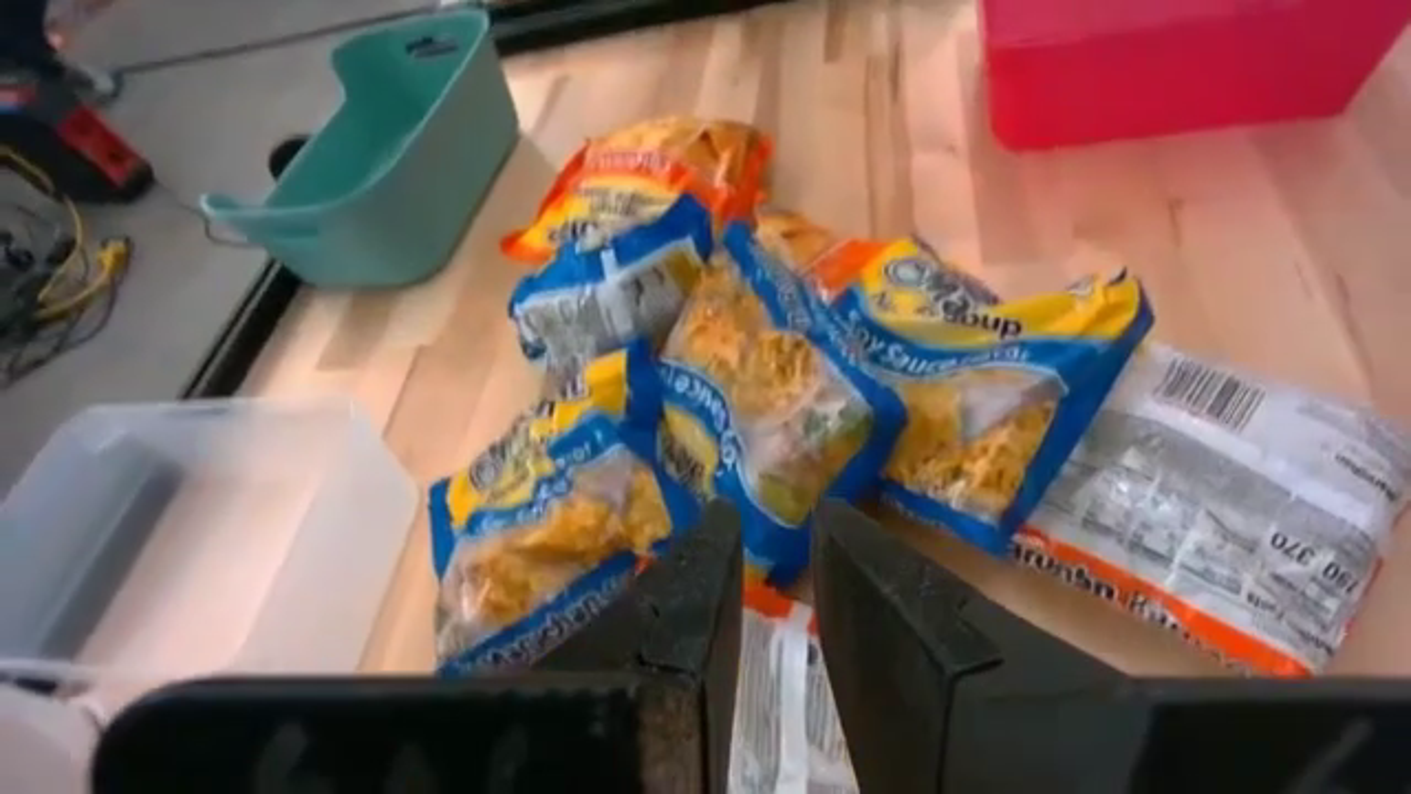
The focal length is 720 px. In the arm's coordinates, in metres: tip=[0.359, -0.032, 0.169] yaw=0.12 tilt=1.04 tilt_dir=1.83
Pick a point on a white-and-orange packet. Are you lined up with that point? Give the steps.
White-and-orange packet: pixel (777, 706)
Going straight down, the gripper lands at: (863, 771)
Error right in the image ~ -0.023 m
Error up in the image ~ 0.013 m
Image right, in the arm's axes = (cos(yaw), sin(yaw)) = (cos(0.12), sin(0.12)) = (0.993, 0.120)
Image up, in the arm's axes = (-sin(yaw), cos(yaw)) = (-0.120, 0.993)
Move = error right * image right + error up * image up = -0.023 * (0.993, 0.120) + 0.013 * (-0.120, 0.993) = (-0.024, 0.010) m
Goal = tip + move = (0.359, -0.032) + (-0.024, 0.010) = (0.335, -0.022) m
Length of the move = sqrt((-0.024)**2 + 0.010**2) = 0.026 m
Lined up (within 0.02 m)? 0.026 >= 0.02, so no
